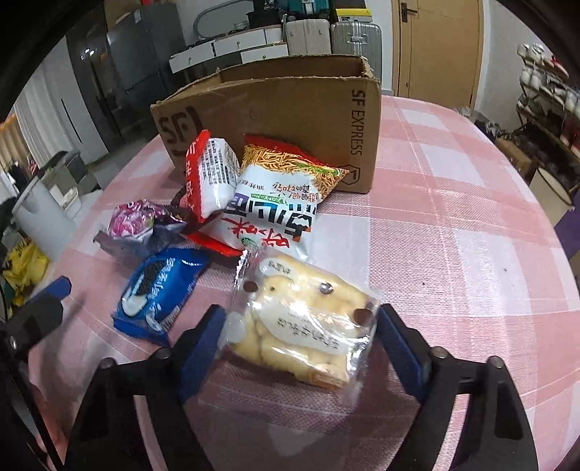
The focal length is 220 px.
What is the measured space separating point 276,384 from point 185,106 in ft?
0.69

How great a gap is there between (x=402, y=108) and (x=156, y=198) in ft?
1.40

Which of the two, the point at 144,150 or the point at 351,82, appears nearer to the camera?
the point at 351,82

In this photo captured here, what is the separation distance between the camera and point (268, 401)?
0.10 m

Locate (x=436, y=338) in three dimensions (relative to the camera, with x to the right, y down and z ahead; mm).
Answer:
(81, 52, 108)

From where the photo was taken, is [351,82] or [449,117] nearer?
[351,82]

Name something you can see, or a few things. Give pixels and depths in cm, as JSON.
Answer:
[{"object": "brown corrugated cardboard box", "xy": [290, 120], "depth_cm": 13.6}, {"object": "puffy red-and-white pouch", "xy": [210, 174], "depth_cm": 11.7}, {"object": "crumpled purple wrapper", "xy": [141, 224], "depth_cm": 12.9}]

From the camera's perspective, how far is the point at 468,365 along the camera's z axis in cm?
5.9

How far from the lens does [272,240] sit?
0.13m

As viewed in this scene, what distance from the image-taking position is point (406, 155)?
21.6cm

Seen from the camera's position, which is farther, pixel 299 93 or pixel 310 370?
pixel 299 93

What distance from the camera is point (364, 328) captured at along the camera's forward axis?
10.1 centimetres

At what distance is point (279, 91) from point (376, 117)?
0.217 ft

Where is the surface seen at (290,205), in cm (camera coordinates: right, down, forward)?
(-0.6, -2.7, 12.7)

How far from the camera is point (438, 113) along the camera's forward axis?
0.31 metres

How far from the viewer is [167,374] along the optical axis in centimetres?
5.8

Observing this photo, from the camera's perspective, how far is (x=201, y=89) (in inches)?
7.98

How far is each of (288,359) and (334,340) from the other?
23 millimetres
